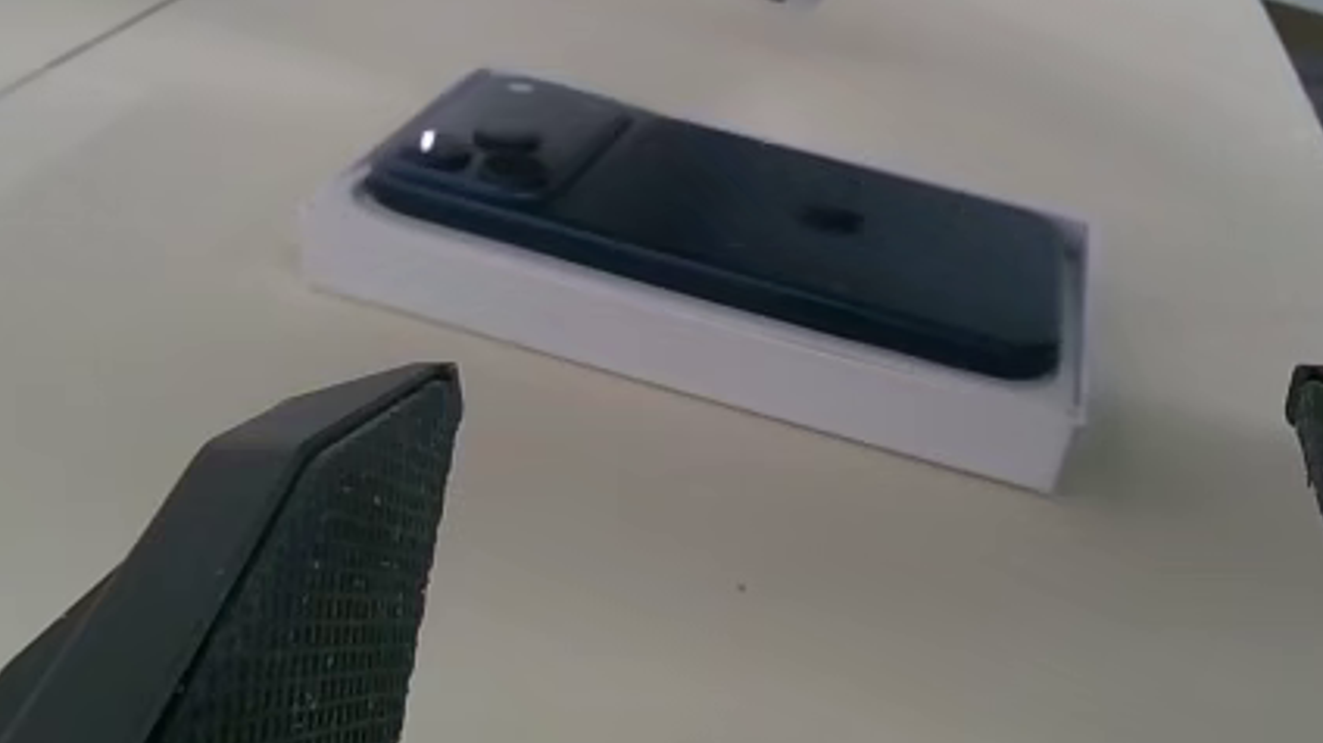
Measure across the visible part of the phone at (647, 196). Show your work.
Physical size ≈ 15.5 cm
Edges: (404, 131), (1063, 309)
Size in pixels = √((1063 - 404)² + (309 - 131)²) = 683 px
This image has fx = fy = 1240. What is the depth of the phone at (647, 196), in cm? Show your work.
Distance from the camera = focal length × physical size / size in pixels = 1240 × 15.5 / 683 = 28.1 cm
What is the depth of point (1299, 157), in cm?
42.9
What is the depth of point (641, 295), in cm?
26.3
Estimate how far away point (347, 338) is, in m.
0.268
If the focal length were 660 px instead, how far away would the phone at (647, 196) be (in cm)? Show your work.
Distance from the camera = focal length × physical size / size in pixels = 660 × 15.5 / 683 = 15.0 cm
